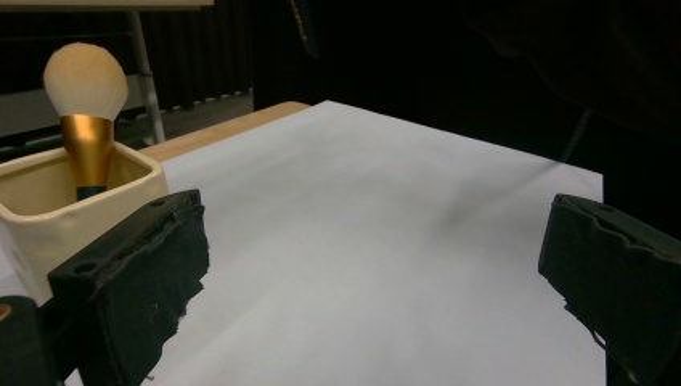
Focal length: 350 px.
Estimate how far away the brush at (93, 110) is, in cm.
22.0
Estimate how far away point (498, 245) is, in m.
0.354
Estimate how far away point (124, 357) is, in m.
0.061
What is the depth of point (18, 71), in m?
1.457
